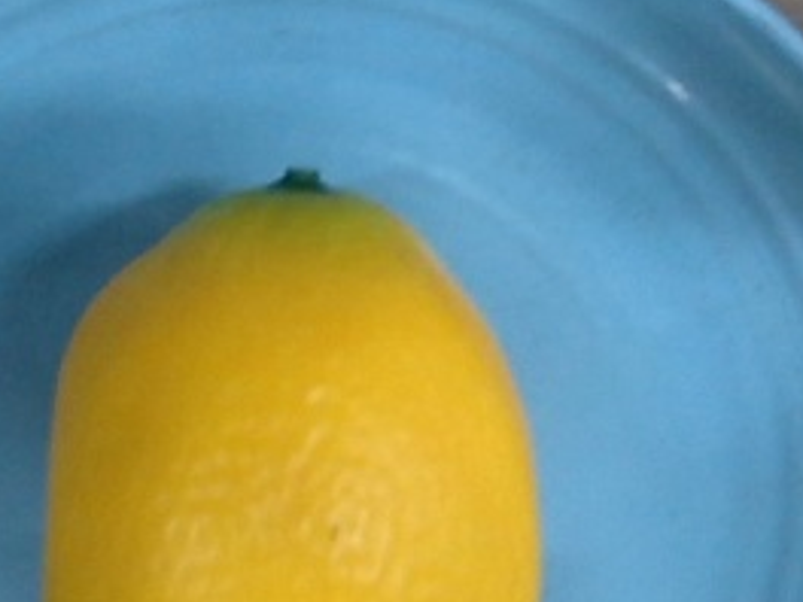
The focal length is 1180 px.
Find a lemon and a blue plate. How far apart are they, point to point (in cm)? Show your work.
Lemon: pixel (293, 545), depth ≈ 11.9 cm
Blue plate: pixel (755, 287), depth ≈ 16.1 cm
Gap in the image plane ≈ 6.8 cm
Depth gap = 16.1 − 11.9 = 4.2 cm
Distance = √(gap in the image plane² + depth gap²) = √(6.8² + 4.2²) = 8.0 cm
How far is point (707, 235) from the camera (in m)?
0.16
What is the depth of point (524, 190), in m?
0.16
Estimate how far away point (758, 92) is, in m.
0.16
